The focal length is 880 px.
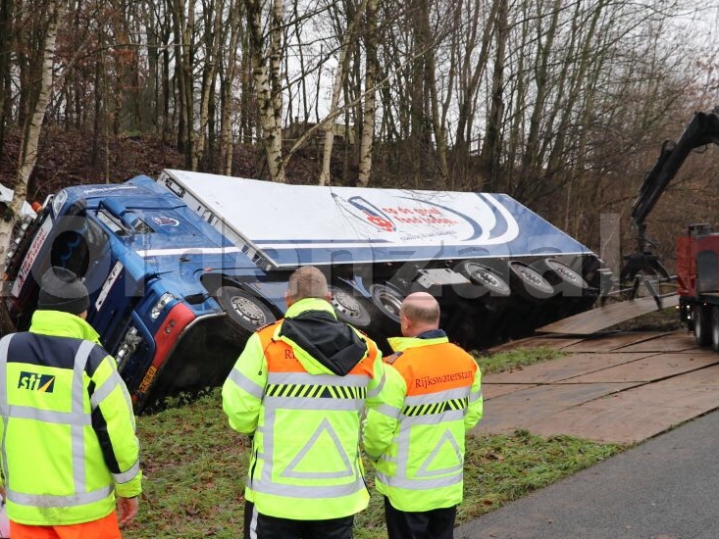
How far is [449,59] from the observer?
23606 millimetres

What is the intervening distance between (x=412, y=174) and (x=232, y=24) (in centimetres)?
643

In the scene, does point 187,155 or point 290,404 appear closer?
point 290,404

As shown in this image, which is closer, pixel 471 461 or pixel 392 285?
pixel 471 461

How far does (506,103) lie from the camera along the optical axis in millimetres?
24919

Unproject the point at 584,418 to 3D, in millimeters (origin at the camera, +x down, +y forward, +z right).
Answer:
(1525, 9248, 2278)

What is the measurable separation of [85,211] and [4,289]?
9.98 ft

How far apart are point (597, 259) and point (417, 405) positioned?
13891 millimetres

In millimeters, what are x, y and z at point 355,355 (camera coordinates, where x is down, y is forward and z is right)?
(352, 3640, -19)

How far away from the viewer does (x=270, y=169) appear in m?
15.2

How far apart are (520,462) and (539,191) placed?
18214 millimetres

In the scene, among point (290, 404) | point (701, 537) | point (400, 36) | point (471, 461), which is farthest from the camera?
point (400, 36)

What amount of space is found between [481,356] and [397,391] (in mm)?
10719

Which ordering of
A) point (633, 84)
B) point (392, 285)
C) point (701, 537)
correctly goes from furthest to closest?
point (633, 84)
point (392, 285)
point (701, 537)

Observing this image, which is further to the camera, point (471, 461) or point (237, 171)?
point (237, 171)

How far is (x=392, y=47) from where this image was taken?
22.2 m

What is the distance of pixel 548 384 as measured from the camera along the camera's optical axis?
449 inches

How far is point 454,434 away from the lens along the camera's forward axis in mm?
4197

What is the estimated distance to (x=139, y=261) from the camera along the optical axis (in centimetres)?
1061

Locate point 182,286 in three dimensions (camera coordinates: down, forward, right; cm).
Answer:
(21, 1050, -213)

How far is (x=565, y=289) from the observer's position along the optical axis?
16219 millimetres

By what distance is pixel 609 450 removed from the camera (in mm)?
7922

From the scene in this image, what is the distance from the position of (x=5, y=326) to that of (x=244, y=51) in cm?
1597
